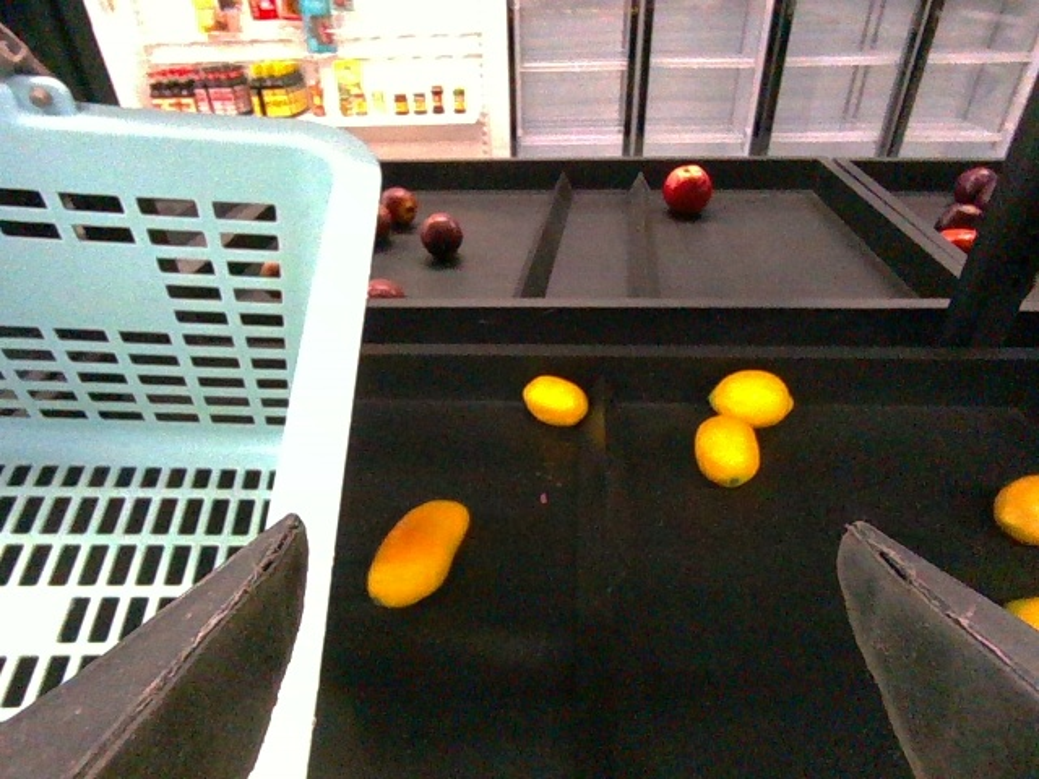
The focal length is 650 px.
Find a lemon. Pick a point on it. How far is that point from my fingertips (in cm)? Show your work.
Where the fingertips would meet: at (570, 542), depth ≈ 10.0 cm
Lemon: at (752, 396), depth ≈ 72.2 cm
Forward = object depth - fingertip depth = 72.2 - 10.0 = 62.2 cm
Right of the fingertips ≈ 25.2 cm
Down from the fingertips ≈ -2.3 cm
Straight-line distance = sqrt(forward^2 + right^2 + down^2) = sqrt(62.2^2 + 25.2^2 + (-2.3)^2) = 67.2 cm
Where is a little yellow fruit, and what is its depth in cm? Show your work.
Pixel: (554, 398)
Edge pixels: (525, 386), (583, 415)
Size in pixels = sqrt((583 - 525)^2 + (415 - 386)^2) = 65 px
True size ≈ 7.5 cm
Depth = focal length * true size / size in pixels = 650 * 7.5 / 65 = 75.0 cm
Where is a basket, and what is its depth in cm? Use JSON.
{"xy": [185, 255], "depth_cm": 28.7}
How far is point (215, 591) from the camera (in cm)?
7.9
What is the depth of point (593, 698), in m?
0.494
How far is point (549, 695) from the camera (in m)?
0.496
